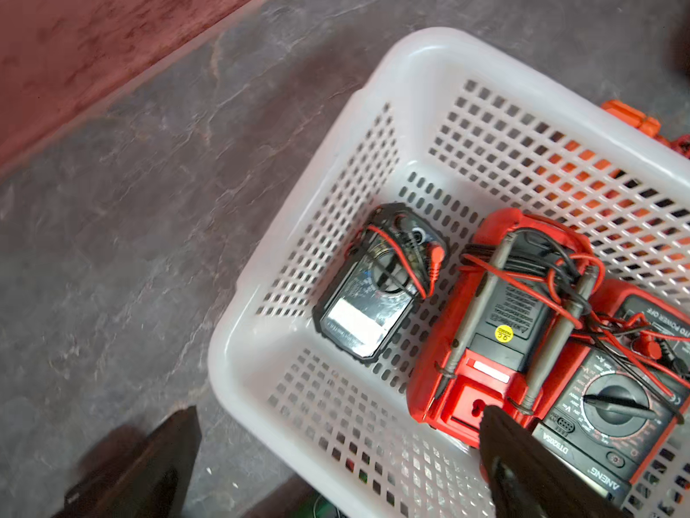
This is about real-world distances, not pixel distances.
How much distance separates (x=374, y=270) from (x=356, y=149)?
86 mm

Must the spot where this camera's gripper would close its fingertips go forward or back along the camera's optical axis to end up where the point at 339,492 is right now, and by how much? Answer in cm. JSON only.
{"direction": "forward", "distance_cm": 7.7}

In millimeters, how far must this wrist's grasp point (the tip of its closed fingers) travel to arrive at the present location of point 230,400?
110

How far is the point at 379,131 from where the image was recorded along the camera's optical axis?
0.210 meters

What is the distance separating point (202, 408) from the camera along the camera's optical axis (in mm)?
284

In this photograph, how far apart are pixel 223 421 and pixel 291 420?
136mm

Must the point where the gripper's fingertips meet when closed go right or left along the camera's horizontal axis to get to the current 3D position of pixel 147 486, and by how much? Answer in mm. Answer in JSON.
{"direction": "left", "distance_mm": 45}

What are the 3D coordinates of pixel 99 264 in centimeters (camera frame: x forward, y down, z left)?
(29.8, 0.6, 25.8)

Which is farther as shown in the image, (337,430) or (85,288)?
(85,288)

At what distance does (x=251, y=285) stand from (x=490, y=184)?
211 millimetres

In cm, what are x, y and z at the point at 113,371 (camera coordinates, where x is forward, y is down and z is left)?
(29.2, 10.8, 23.7)

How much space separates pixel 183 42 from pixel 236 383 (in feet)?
1.094

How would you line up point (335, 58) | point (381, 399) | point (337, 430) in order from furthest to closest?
point (335, 58) → point (381, 399) → point (337, 430)

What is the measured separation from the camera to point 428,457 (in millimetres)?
242

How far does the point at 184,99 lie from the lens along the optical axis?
0.302 meters

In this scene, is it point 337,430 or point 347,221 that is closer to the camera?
point 337,430

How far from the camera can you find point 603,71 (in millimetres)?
279

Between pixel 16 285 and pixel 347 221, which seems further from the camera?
pixel 16 285

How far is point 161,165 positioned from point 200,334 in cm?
17.1

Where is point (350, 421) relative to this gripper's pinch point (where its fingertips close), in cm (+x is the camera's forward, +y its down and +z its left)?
(12.6, 6.5, -0.7)

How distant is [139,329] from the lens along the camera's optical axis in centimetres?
29.2

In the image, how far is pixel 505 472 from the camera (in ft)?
0.275

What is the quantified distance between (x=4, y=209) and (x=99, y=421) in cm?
24.3

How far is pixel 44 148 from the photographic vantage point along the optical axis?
1.018ft

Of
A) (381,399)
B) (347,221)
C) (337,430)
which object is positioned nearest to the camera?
(337,430)

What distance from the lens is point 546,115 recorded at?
0.179 meters

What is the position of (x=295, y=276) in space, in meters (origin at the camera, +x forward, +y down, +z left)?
(0.216, 0.012, 0.037)
